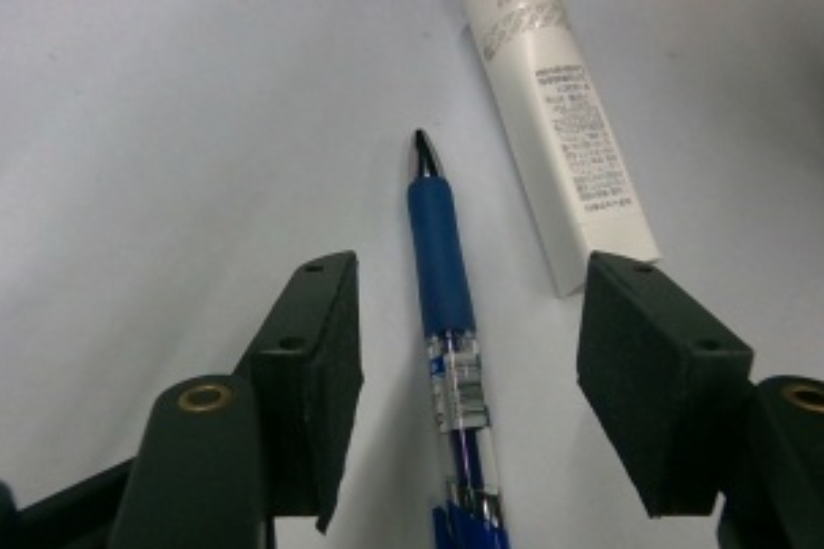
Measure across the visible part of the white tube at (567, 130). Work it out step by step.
Actual size ≈ 2.2 cm
Edge pixels: (513, 149), (604, 119)
Size in the image = sqrt((604 - 513)^2 + (149 - 119)^2) = 96 px
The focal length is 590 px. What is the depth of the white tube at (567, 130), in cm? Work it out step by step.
Depth = focal length * actual size / size in the image = 590 * 2.2 / 96 = 13.5 cm
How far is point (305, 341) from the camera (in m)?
0.08
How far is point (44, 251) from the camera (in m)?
0.13
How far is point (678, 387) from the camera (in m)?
0.07
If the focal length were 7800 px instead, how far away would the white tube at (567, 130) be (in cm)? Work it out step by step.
Depth = focal length * actual size / size in the image = 7800 * 2.2 / 96 = 178.8 cm
